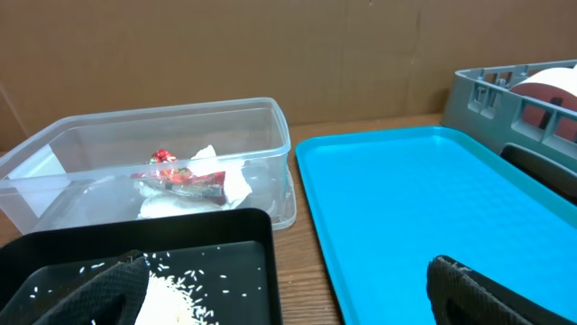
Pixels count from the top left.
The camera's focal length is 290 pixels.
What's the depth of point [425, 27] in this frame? It's roughly 0.560 metres from the lens.
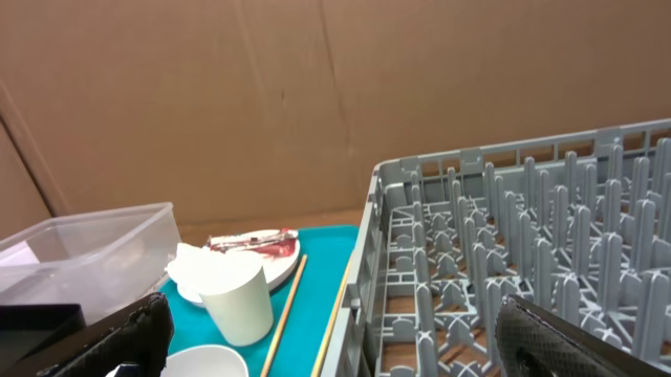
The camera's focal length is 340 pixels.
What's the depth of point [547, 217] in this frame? It's roughly 0.436 metres from the lens.
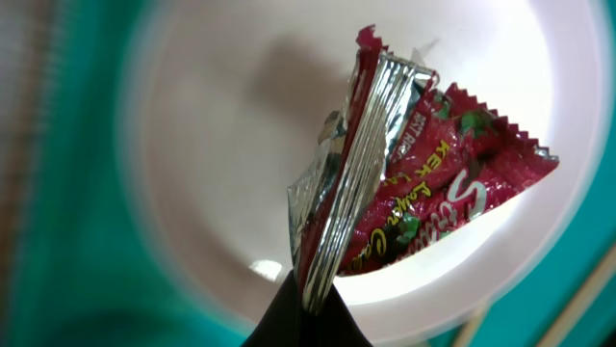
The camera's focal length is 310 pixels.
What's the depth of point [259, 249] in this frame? It's roughly 0.148 metres from the lens.
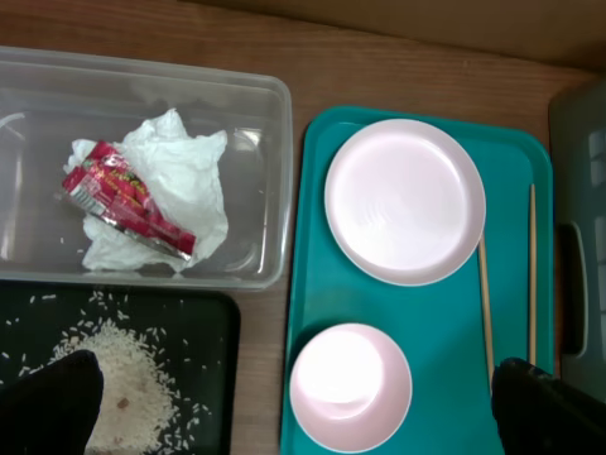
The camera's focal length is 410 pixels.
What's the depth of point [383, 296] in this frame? It's roughly 0.457 metres from the lens.
